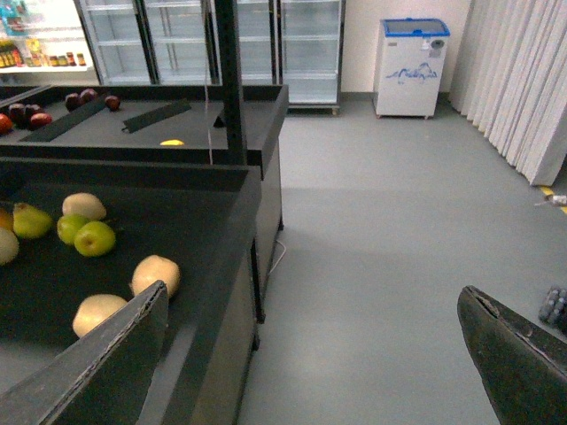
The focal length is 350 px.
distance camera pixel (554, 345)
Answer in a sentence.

The distance between the lens and pixel (554, 345) is 7.3 centimetres.

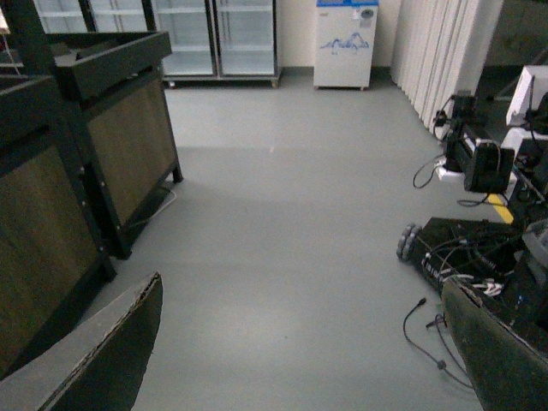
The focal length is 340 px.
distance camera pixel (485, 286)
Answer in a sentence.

The distance between the lens and pixel (485, 286) is 95.5 centimetres.

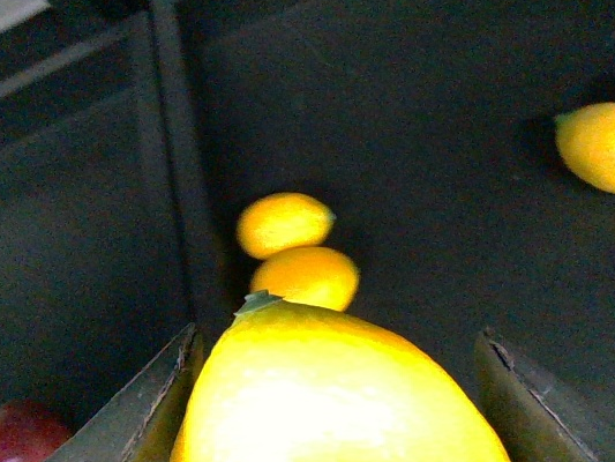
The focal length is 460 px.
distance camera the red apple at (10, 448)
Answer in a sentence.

The distance between the lens and the red apple at (10, 448) is 37.2 centimetres.

